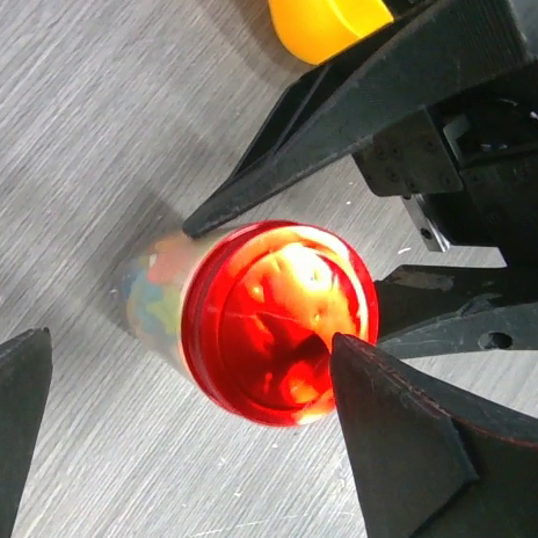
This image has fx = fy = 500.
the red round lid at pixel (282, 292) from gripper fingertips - 0.031 meters.
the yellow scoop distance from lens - 0.235 meters.
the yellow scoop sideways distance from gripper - Right: 0.062 meters.
